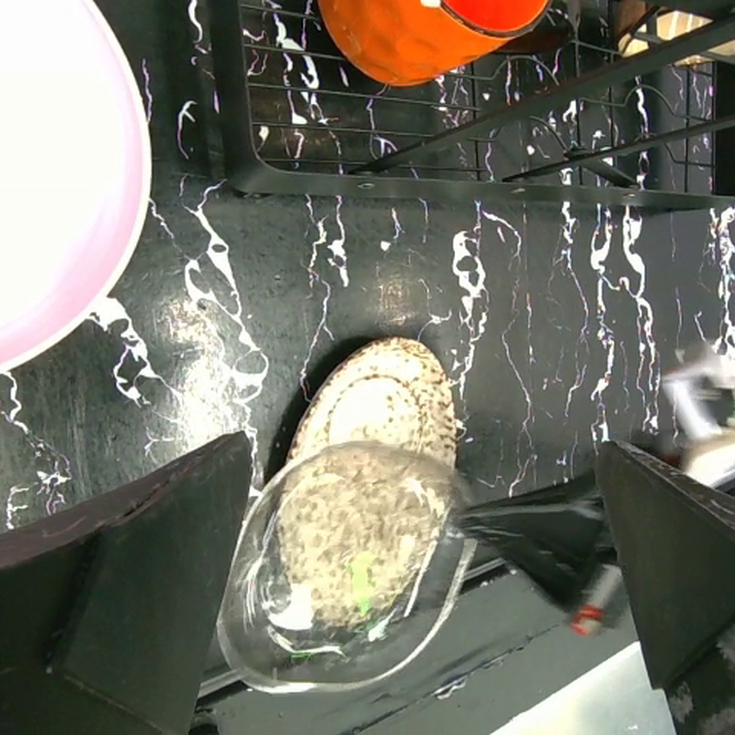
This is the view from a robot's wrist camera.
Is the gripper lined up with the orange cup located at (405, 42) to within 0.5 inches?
no
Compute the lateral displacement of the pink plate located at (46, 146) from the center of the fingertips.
Approximately 16.5 centimeters left.
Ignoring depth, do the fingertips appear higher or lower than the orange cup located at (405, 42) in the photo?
The fingertips are lower in the photo.
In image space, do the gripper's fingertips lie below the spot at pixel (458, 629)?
No.
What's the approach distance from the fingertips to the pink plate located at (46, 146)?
15.4 centimeters.
